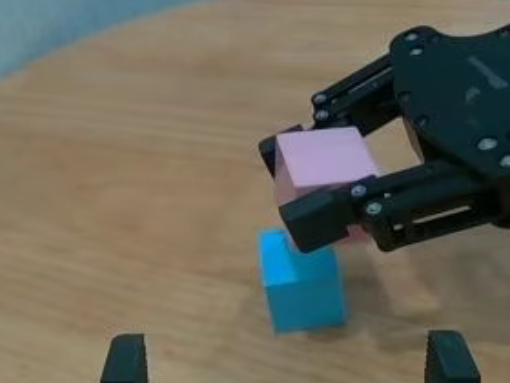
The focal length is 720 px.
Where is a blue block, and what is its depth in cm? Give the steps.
Position in the image: (305, 281)
Edges: (263, 283), (338, 271)
Apparent size = sqrt((338 - 263)**2 + (283 - 271)**2) = 76 px
Real size ~ 2.9 cm
Depth = focal length * real size / apparent size = 720 * 2.9 / 76 = 27.5 cm
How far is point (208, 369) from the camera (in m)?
0.29
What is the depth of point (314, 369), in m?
0.28
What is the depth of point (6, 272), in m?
0.35
